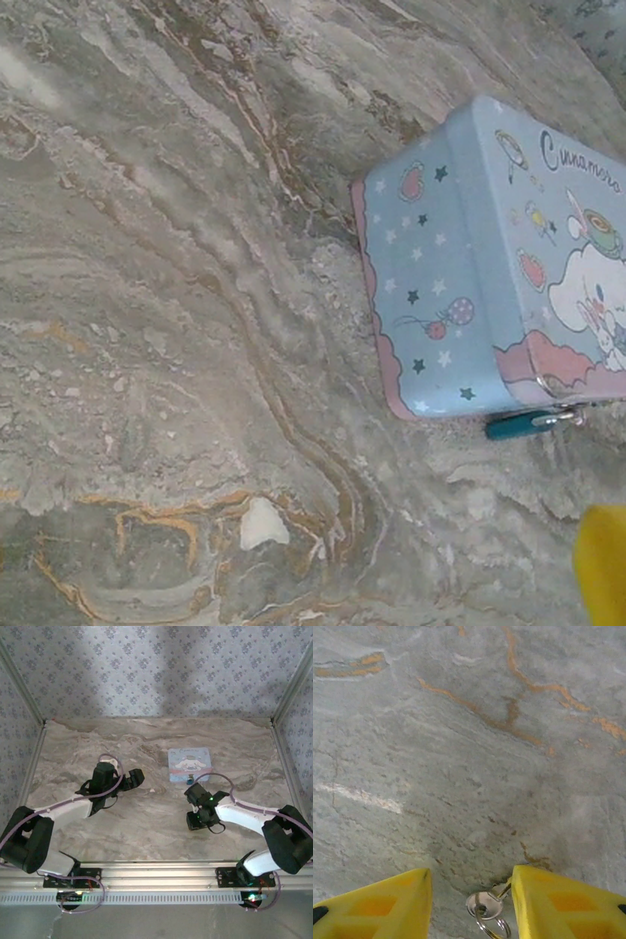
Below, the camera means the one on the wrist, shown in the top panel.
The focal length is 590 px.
How far to go forward till I'm level with the pastel blue cartoon-dog box at pixel [525, 262]?
Answer:
about 14.7 cm
Going 7 cm along the direction the fingers point: short of the tiny dark-blue padlock at pixel [525, 421] still? (Y/N)
Answer:
Y
would 20 cm of forward travel leave the gripper short of the small white chip at pixel [265, 522]
(Y/N)
Answer:
N
Is the pastel blue cartoon-dog box at pixel [525, 262] rightward of where the gripper currently is? (Y/N)
Answer:
Y
